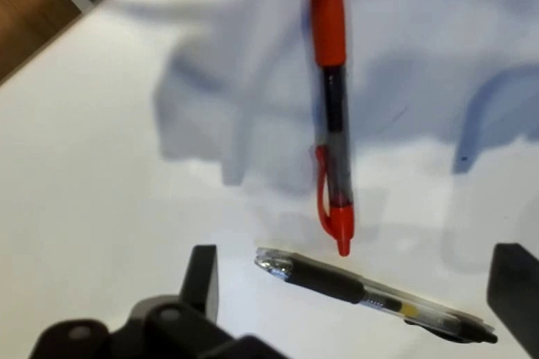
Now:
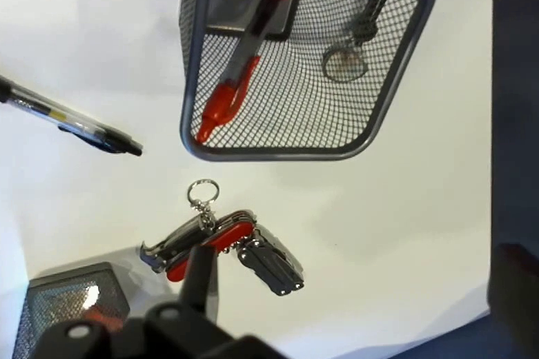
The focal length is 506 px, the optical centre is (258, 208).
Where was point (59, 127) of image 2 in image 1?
[407, 321]
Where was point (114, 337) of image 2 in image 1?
on the gripper
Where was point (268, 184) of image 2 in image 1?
out of view
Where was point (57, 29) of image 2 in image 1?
[425, 213]
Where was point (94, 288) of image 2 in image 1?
out of view
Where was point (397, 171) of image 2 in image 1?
out of view
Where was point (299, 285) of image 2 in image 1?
out of view
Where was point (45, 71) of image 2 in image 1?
[400, 261]
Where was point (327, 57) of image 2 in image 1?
out of view
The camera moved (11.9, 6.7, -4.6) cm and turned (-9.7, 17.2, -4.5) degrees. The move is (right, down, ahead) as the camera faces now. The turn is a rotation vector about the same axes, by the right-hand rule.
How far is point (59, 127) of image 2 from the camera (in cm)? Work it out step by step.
Same point in image 1: (407, 321)
Lens distortion: small
With the camera's turn undone = (407, 321) rotated by (9.7, -17.2, 4.5) degrees = (244, 235)
Parallax in x = 244 - 59 = 185 px
Pixels from centre = 244 - 258 = -14 px
Depth = (focal length · move right - pixels from centre · move ahead) / parallax = (506 · 11.9 - (-14) · (-4.6)) / 185 = (6021.4 - 64.4) / 185 = 5957 / 185 = 32.2 cm
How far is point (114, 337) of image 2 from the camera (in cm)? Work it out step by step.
Same point in image 1: it moves with the camera, so can't triangulate
Estimated depth ≈ 11.5 cm
